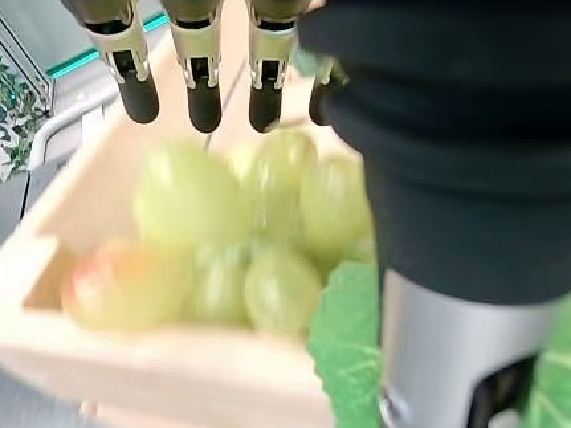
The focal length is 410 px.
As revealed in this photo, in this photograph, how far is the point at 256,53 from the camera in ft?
0.50

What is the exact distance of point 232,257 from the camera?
133mm

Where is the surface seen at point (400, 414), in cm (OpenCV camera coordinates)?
(2.0, 3.5, 7.3)

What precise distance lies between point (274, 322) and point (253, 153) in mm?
82

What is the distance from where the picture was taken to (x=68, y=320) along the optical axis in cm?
12.0

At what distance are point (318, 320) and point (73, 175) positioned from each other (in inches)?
5.19

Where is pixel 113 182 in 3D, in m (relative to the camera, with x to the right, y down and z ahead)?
(-0.079, -0.015, 0.187)

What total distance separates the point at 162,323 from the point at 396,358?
0.07m

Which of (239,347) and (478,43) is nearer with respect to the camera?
(478,43)

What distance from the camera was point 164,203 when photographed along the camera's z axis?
14.1 centimetres

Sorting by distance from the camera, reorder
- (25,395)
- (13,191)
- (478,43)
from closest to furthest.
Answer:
(478,43) → (25,395) → (13,191)

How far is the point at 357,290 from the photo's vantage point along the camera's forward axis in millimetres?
99

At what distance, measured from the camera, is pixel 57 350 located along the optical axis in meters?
0.12

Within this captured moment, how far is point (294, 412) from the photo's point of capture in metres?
0.11

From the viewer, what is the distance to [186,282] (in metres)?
0.13

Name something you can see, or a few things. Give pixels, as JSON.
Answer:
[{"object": "green grapes", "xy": [220, 236]}]

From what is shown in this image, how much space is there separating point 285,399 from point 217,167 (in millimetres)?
88

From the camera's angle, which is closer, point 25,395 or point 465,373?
point 465,373
